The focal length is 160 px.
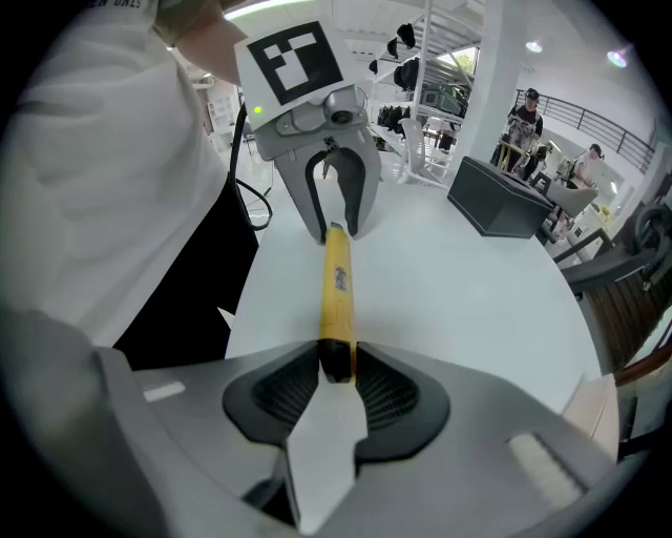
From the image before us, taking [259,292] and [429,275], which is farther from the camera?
[429,275]

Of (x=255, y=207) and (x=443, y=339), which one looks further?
(x=255, y=207)

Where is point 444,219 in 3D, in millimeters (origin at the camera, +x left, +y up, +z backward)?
(-176, 78, -235)

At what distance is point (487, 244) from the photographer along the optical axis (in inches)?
7.99

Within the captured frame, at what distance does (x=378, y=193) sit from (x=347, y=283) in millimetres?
207

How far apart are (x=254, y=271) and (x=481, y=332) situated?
0.811ft

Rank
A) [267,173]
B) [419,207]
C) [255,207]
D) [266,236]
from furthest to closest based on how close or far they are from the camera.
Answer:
[267,173]
[255,207]
[419,207]
[266,236]

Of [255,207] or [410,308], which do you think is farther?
[255,207]

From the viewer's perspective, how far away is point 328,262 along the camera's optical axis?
0.148m

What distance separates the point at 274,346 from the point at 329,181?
313 mm

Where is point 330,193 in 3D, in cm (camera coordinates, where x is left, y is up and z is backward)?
(2.1, 13.1, -27.4)

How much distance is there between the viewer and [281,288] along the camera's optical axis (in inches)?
5.78

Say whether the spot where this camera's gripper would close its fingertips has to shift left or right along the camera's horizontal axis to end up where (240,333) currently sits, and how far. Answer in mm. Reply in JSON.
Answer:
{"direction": "left", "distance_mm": 80}

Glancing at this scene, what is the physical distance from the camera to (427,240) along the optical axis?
20.1cm

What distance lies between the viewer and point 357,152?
133 mm

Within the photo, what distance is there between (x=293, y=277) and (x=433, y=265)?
160 millimetres

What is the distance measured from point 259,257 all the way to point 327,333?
116 mm

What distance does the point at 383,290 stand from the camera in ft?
0.500

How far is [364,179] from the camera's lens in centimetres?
14.8

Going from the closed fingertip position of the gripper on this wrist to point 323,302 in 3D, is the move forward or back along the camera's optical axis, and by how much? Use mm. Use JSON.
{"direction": "forward", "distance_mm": 21}

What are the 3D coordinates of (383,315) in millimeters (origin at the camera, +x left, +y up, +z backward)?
(-38, -46, -136)

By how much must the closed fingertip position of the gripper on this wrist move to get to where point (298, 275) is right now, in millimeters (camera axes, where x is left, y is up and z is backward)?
(37, 42, -50)

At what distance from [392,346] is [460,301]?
9.5cm

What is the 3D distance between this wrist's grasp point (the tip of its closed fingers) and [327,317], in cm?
1.8

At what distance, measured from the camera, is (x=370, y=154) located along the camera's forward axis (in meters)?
0.136

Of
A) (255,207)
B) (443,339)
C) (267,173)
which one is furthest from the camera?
(267,173)

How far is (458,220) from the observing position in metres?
0.237
